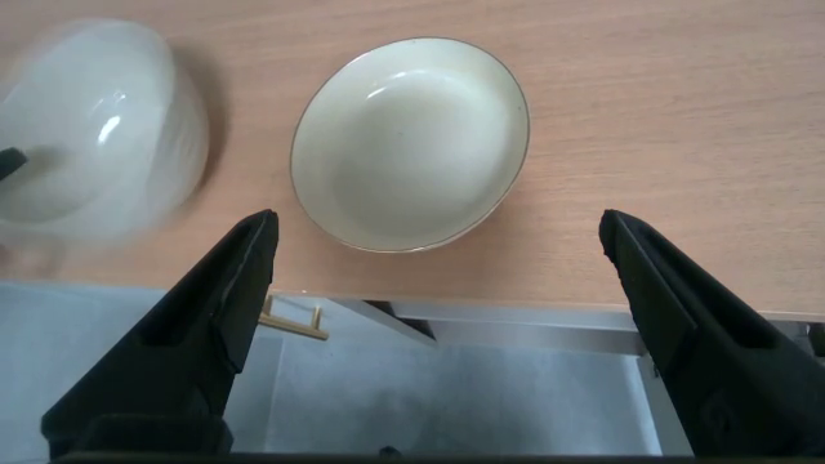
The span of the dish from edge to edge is fourteen centimetres.
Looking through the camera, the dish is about twenty-six centimetres away.
